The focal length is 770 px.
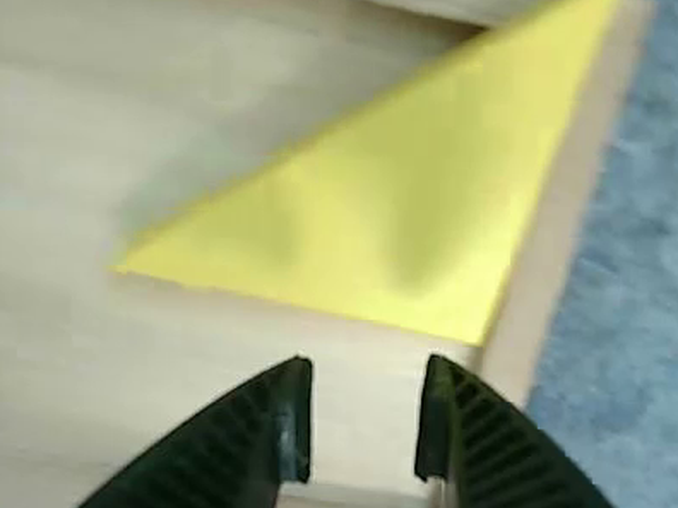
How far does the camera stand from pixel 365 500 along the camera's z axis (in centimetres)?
16.3

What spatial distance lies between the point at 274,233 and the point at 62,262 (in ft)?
0.138

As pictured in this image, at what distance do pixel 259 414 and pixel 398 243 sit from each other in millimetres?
44

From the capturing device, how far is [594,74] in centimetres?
12.7

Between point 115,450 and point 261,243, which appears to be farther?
point 115,450

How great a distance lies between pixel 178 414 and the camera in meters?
0.158

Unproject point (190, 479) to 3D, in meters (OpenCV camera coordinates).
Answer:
(-0.018, 0.027, 0.095)

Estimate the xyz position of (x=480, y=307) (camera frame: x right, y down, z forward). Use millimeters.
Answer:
(26, 10, 141)

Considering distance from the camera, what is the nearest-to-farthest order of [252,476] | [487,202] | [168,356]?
[252,476] → [487,202] → [168,356]

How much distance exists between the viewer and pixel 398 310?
0.142 m

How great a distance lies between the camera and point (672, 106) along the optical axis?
13.6 centimetres

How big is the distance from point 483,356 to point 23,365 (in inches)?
3.53

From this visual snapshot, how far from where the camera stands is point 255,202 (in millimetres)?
135

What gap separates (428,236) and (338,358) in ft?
0.108

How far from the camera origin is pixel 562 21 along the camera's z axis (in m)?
0.118

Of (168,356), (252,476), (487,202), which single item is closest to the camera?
(252,476)

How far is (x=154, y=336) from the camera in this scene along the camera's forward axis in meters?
0.152

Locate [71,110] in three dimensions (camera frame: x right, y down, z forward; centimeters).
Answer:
(-4.7, -2.5, 13.7)

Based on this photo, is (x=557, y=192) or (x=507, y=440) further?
(x=557, y=192)

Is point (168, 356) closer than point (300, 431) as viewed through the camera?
No

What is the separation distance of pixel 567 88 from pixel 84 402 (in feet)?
0.360

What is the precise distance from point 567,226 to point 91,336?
0.303 ft

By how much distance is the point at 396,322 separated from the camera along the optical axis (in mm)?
142
